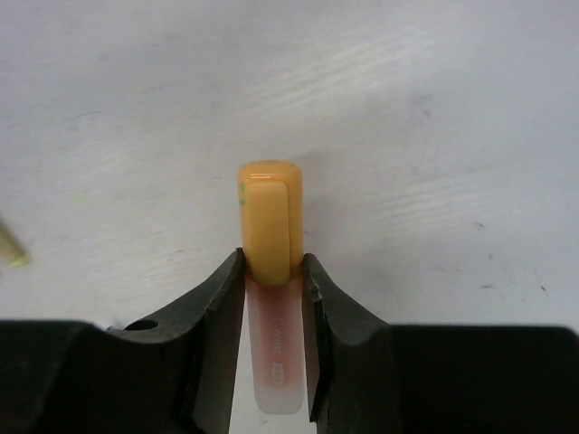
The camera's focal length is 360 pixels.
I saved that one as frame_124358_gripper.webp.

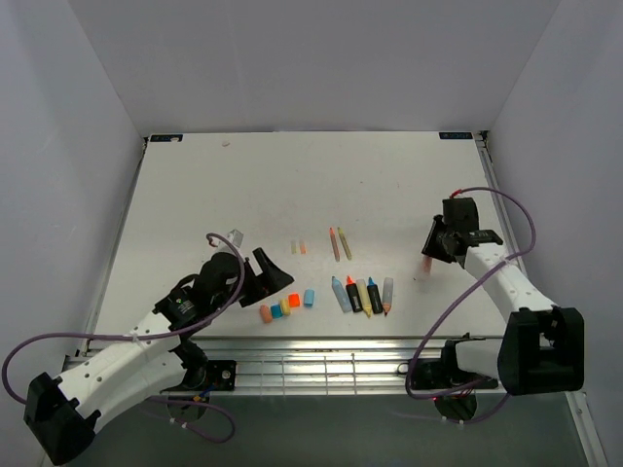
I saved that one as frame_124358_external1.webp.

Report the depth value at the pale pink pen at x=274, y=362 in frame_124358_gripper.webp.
about 15.5 centimeters
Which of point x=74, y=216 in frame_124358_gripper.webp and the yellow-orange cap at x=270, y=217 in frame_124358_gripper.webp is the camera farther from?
point x=74, y=216 in frame_124358_gripper.webp
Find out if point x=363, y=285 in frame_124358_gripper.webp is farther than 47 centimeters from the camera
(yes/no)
no
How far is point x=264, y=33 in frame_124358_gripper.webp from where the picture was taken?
about 17.9 centimeters
